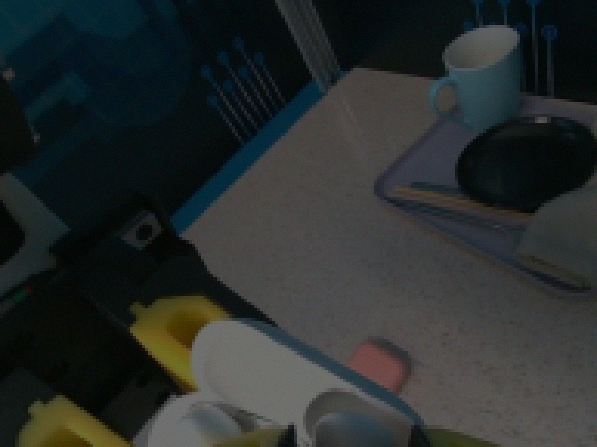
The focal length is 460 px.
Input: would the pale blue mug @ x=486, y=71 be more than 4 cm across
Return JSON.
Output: {"estimate": true}
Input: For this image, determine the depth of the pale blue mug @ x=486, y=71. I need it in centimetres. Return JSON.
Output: {"estimate_cm": 49.9}
